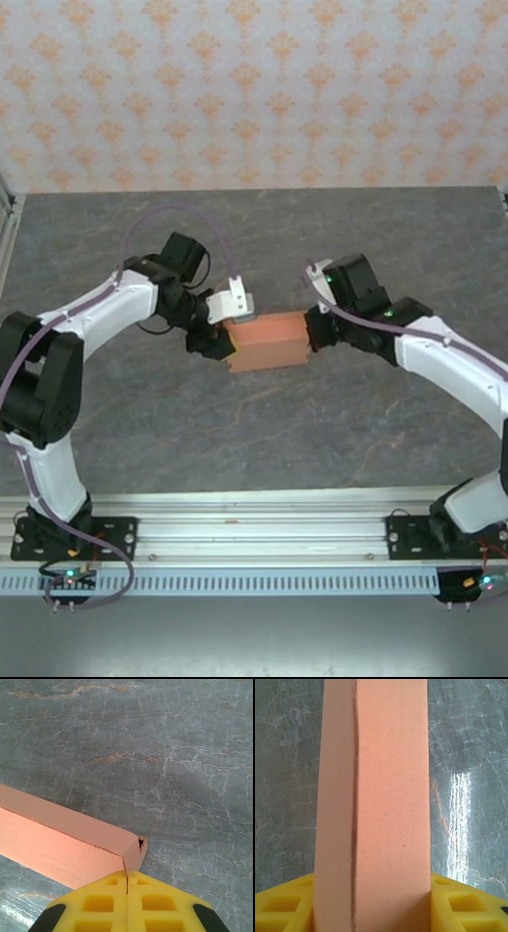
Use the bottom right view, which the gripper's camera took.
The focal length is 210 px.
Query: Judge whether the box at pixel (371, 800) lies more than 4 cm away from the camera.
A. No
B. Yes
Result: B
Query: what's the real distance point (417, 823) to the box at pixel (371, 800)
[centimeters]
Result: 1.7 cm.
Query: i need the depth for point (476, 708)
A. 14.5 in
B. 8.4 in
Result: B
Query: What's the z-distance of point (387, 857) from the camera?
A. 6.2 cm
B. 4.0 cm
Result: A
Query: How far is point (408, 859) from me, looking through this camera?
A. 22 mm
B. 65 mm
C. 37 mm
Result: B
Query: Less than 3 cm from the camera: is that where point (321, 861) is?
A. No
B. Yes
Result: A
